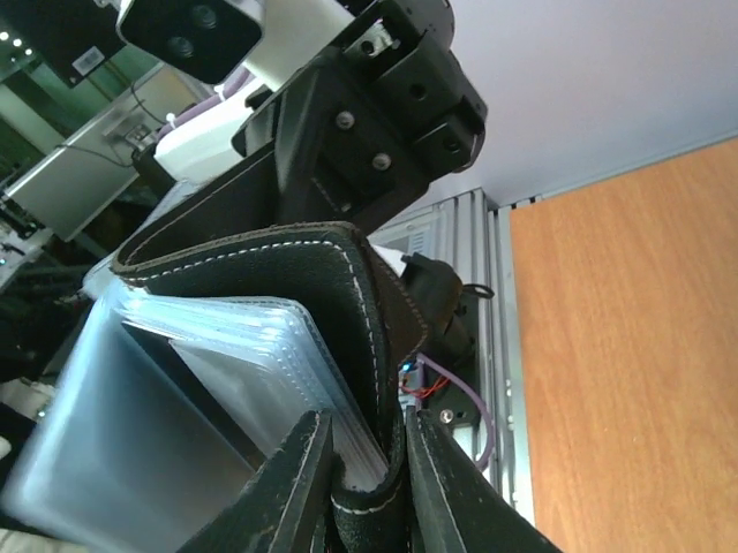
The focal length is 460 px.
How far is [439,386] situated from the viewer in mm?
531

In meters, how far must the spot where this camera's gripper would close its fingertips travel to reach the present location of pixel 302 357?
0.02

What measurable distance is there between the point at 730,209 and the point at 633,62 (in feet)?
0.74

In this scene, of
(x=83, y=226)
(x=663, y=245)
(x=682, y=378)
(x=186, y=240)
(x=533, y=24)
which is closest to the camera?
(x=186, y=240)

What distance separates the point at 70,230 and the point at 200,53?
840mm

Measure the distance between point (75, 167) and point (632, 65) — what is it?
2.942 feet

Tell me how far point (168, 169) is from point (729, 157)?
2.107 feet

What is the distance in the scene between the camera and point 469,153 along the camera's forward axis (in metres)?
0.18

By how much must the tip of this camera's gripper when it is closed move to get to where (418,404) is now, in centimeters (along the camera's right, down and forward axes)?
(6.1, 12.2, 44.0)

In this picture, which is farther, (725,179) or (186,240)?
(725,179)

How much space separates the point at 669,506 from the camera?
363mm

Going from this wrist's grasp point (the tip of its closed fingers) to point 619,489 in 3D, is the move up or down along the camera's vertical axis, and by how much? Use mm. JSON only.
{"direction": "down", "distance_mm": 153}

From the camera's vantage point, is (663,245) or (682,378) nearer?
(682,378)

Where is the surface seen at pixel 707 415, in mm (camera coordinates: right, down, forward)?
(296, 123, 388)

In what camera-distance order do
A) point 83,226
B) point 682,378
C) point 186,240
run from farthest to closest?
point 83,226 → point 682,378 → point 186,240

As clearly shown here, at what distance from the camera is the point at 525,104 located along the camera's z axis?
643 millimetres

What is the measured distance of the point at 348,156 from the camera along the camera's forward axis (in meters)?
0.18

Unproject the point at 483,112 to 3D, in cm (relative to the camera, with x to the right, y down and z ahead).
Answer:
(4.9, -6.7, 18.9)

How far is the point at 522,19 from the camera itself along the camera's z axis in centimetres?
56.2

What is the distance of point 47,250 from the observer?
3.04 meters

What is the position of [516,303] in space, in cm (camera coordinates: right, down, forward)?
(19.2, 3.9, 57.8)

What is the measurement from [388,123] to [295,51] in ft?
0.17

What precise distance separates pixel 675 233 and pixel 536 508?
0.35 m

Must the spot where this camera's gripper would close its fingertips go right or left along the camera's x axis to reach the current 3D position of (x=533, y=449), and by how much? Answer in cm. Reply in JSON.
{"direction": "right", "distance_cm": 16.6}

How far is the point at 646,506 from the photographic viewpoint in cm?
37.1

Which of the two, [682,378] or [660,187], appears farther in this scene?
[660,187]

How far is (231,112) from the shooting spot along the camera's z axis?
35.0 centimetres
